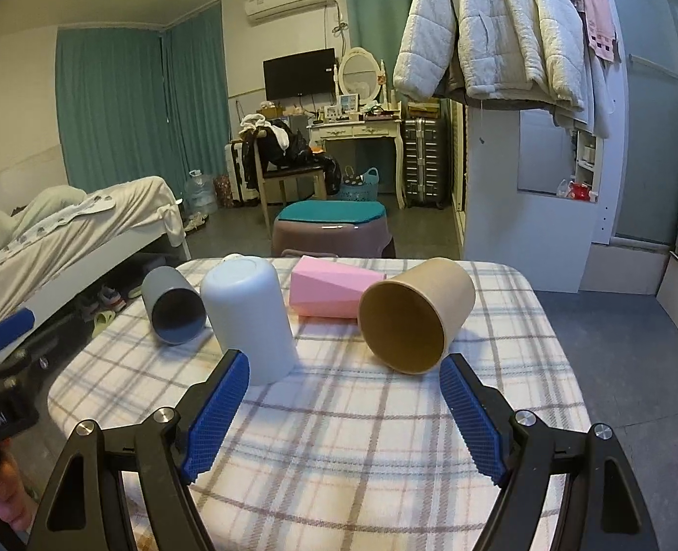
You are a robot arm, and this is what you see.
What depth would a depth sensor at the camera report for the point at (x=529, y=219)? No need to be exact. About 1.02 m from the camera.
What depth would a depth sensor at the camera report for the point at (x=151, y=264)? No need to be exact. About 1.68 m from the camera.
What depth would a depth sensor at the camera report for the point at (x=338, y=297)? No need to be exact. About 0.31 m from the camera.
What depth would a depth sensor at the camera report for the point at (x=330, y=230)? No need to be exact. About 0.75 m from the camera.
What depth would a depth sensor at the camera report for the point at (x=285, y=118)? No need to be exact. About 2.30 m from the camera.
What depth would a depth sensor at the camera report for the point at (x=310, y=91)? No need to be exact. About 2.41 m from the camera.
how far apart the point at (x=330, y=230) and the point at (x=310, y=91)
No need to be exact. Best guess: 2.31 m.
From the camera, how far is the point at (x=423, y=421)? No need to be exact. It's about 0.21 m away.
